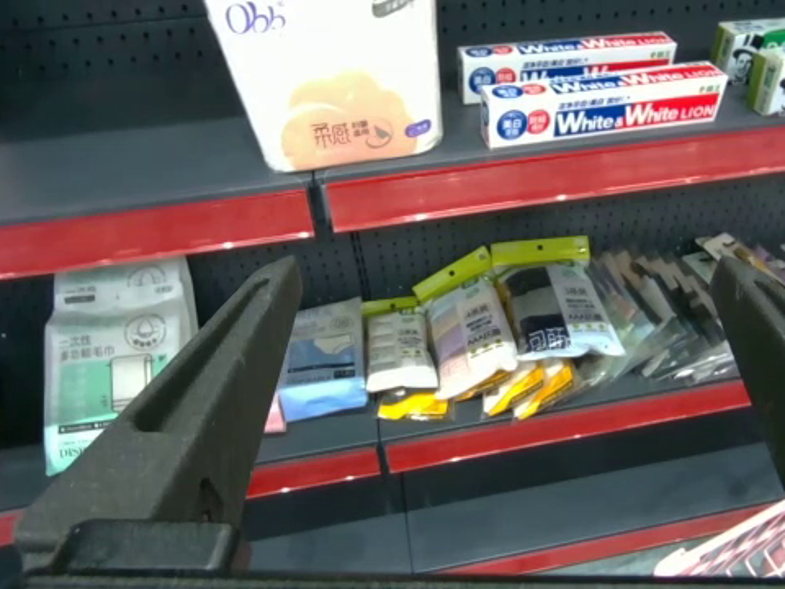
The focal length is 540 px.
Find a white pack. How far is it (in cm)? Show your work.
Location: (329, 59)
Edge pixels: (236, 86), (437, 73)
Apparent span = sqrt((437 - 236)**2 + (86 - 73)**2) = 201 px
Actual span ~ 15.2 cm
Depth = focal length * actual span / apparent span = 540 * 15.2 / 201 = 40.8 cm
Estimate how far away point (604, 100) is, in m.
0.448
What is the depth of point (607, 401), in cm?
74.1
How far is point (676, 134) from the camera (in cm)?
46.9
